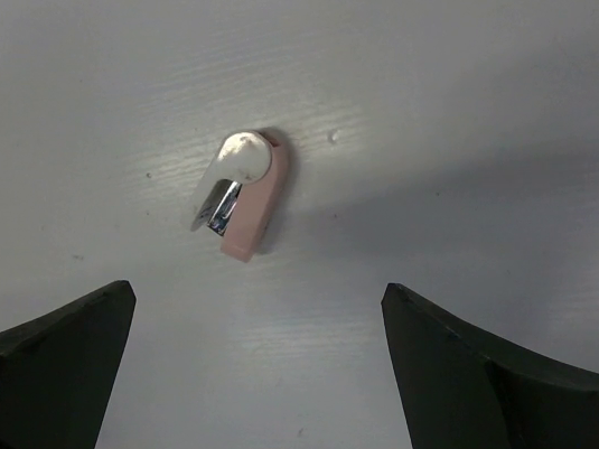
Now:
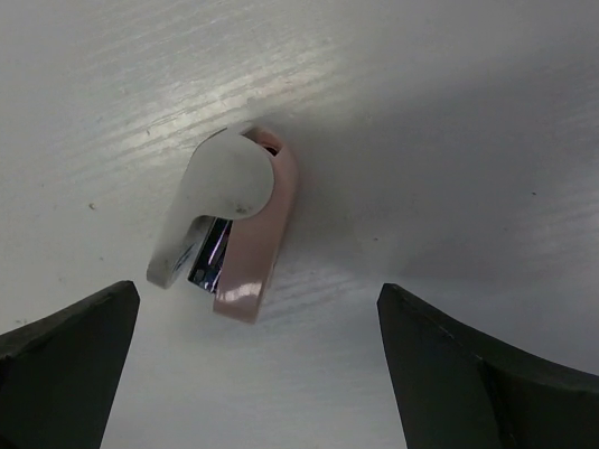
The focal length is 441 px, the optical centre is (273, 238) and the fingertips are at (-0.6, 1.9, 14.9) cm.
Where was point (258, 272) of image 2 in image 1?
[254, 226]
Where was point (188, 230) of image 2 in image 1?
[213, 188]
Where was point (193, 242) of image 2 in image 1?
[214, 198]
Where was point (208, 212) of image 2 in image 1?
[227, 176]
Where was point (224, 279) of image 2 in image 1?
[230, 228]
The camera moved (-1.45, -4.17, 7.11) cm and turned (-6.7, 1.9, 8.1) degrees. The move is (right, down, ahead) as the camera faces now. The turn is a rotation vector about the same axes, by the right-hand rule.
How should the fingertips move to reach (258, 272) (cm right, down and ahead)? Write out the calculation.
Match in image 1: (254, 226)
Lens distortion: small
Corrected for the turn = (254, 226) rotated by (6.7, -1.9, -8.1) degrees = (234, 178)
Shift in y = 178 - 272 = -94 px
Pixels from centre = 178 - 238 = -60 px
Depth = (focal length × move down - pixels from centre × move ahead) / shift = (441 × (-4.17) - (-60) × 7.11) / (-94) = (-1838.97 - (-426.6)) / (-94) = -1412.37 / (-94) = 15.0 cm
Right of the camera = (x - centre x) × depth / focal length = (258 - 273) × 15.0 / 441 = -0.5 cm
Down from the camera = (y - centre y) × depth / focal length = (272 - 238) × 15.0 / 441 = 1.2 cm
Offset = (right, down, depth) - fingertips = (-0.5, 1.2, 15.0) - (-0.6, 1.9, 14.9) = (0.1, -0.7, 0.1) cm
If I closed now, would that point be between the fingertips? maybe
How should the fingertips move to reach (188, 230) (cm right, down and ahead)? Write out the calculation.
Match in image 1: (213, 188)
Lens distortion: small
Corrected for the turn = (213, 188) rotated by (6.7, -1.9, -8.1) degrees = (186, 145)
Shift in y = 145 - 230 = -85 px
Pixels from centre = 145 - 238 = -93 px
Depth = (focal length × move down - pixels from centre × move ahead) / shift = (441 × (-4.17) - (-93) × 7.11) / (-85) = (-1838.97 - (-661.23)) / (-85) = -1177.74 / (-85) = 13.9 cm
Right of the camera = (x - centre x) × depth / focal length = (188 - 273) × 13.9 / 441 = -2.7 cm
Down from the camera = (y - centre y) × depth / focal length = (230 - 238) × 13.9 / 441 = -0.3 cm
Offset = (right, down, depth) - fingertips = (-2.7, -0.3, 13.9) - (-0.6, 1.9, 14.9) = (-2.1, -2.2, -1.0) cm
If I closed now, would that point be between the fingertips? no
